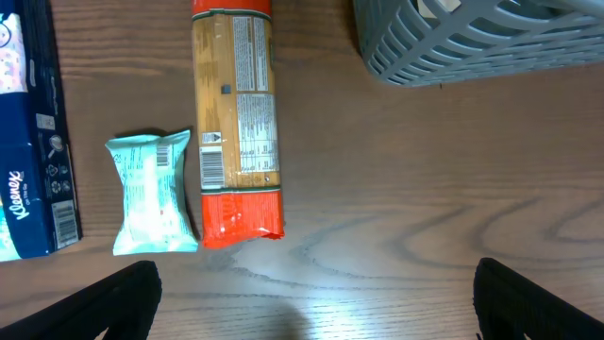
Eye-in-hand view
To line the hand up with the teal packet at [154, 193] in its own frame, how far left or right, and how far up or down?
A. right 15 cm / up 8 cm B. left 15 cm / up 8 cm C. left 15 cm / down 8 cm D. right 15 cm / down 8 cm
C

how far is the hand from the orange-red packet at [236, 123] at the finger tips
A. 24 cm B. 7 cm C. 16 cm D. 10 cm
A

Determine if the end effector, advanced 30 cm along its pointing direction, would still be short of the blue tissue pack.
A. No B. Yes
A

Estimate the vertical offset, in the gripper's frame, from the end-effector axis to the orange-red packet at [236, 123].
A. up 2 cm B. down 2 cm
B

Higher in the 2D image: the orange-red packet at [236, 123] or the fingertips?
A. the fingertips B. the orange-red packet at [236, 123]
B

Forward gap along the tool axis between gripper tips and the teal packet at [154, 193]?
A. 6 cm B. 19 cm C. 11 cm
B

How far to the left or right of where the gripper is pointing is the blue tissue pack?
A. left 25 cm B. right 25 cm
A

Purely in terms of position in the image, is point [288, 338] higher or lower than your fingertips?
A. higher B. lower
B

